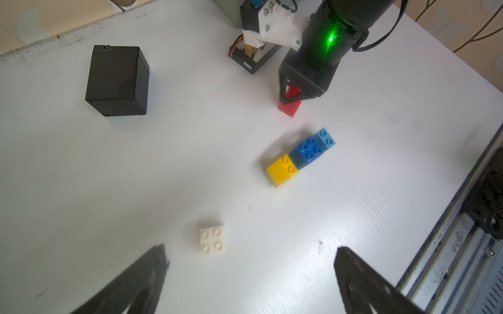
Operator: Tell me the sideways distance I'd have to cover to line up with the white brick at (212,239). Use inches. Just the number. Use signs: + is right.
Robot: -1.9
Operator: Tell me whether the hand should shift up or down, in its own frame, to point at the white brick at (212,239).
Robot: down
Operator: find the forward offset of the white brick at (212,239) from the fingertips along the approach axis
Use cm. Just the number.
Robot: 9.4
